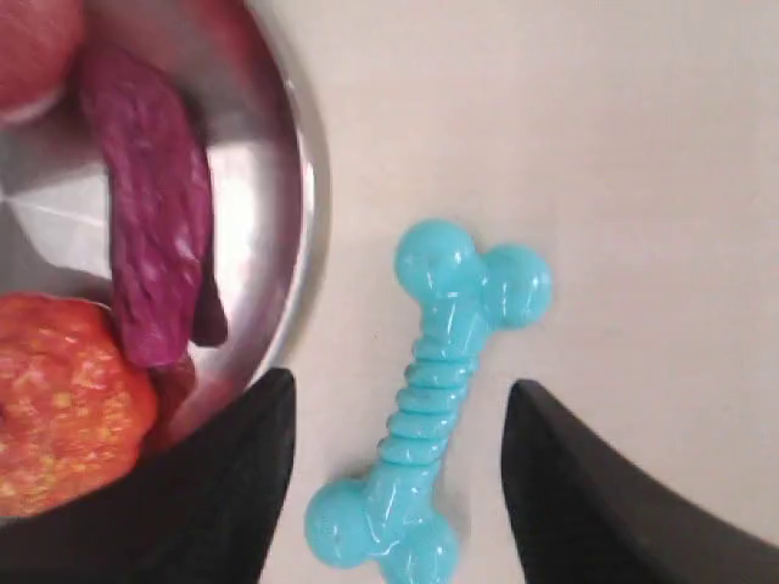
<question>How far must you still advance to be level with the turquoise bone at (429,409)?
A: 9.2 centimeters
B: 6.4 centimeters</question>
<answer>A</answer>
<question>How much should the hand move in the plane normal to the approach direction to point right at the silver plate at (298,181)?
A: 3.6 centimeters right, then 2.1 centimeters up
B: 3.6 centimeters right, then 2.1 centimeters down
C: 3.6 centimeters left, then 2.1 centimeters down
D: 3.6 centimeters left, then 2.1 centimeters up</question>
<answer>D</answer>
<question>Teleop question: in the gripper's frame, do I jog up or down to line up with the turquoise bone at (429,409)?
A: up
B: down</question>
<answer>B</answer>
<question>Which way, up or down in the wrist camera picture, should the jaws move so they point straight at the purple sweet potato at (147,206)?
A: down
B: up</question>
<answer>B</answer>
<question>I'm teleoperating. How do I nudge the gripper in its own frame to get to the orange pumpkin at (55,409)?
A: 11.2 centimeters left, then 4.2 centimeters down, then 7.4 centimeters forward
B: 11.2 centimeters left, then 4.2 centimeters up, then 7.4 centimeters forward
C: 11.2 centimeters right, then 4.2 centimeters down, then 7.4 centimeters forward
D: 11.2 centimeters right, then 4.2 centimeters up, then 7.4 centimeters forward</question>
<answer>A</answer>
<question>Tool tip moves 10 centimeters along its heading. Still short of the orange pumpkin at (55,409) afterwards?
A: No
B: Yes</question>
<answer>A</answer>
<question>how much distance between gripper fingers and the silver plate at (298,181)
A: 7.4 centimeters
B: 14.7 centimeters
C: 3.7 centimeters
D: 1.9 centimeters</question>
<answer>B</answer>
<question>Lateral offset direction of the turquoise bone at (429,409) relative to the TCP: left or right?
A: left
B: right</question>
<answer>B</answer>
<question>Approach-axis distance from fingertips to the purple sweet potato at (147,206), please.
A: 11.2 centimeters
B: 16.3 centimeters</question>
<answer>A</answer>
